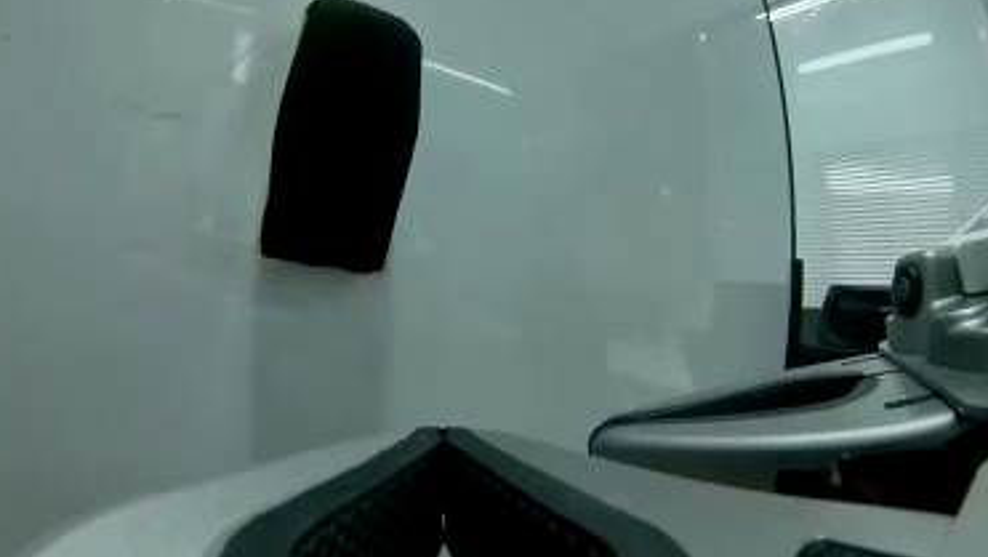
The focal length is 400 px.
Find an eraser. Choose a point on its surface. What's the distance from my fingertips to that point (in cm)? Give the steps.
Where the fingertips would meet: pixel (466, 420), depth ≈ 11.0 cm
Eraser: pixel (344, 137), depth ≈ 17.1 cm
Ahead = object depth - fingertip depth = 17.1 - 11.0 = 6.1 cm
Right of the fingertips ≈ -4.9 cm
Down from the fingertips ≈ -9.7 cm
Distance = sqrt(ahead^2 + right^2 + down^2) = sqrt(6.1^2 + (-4.9)^2 + (-9.7)^2) = 12.5 cm
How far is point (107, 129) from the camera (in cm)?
12.7
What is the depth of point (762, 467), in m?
0.073
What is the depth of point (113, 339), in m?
0.126
